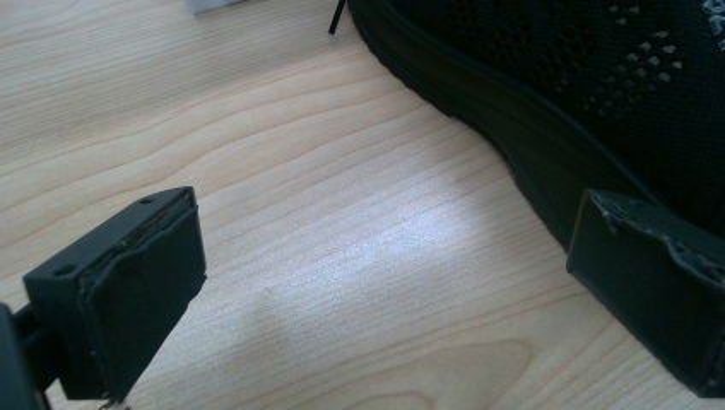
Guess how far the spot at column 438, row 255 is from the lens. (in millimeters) About 134 mm.
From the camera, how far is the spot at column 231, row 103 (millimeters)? About 162 mm.
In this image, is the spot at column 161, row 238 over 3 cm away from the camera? Yes.
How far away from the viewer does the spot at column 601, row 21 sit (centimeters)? About 9.8 cm.
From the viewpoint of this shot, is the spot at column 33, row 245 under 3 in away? No.
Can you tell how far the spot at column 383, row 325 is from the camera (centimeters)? About 12.2 cm.
